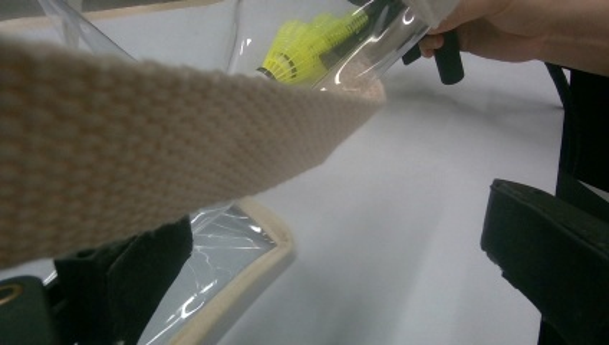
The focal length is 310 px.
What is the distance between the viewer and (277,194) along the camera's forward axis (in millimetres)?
201

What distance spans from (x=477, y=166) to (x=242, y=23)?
356 millimetres

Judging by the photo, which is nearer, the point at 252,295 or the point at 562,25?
the point at 252,295

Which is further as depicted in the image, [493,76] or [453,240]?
[493,76]

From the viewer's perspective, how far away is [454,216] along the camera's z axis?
0.684ft

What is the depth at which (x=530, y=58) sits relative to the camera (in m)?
0.290

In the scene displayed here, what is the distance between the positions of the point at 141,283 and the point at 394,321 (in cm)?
12.6

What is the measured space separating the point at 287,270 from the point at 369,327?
0.047m

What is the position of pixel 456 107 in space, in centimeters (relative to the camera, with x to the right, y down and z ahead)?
(16.3, -6.9, 33.0)

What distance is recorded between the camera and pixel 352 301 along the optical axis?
0.505 feet

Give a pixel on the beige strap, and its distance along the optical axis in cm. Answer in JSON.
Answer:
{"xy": [144, 137], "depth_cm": 3.3}

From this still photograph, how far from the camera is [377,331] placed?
0.474 ft

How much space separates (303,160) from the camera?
74 millimetres

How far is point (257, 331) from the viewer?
137mm

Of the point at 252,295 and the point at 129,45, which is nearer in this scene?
the point at 252,295

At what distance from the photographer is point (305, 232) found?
18.2 centimetres

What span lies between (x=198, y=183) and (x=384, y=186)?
0.189m

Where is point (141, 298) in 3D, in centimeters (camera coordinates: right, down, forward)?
(-3.4, 2.6, 6.4)
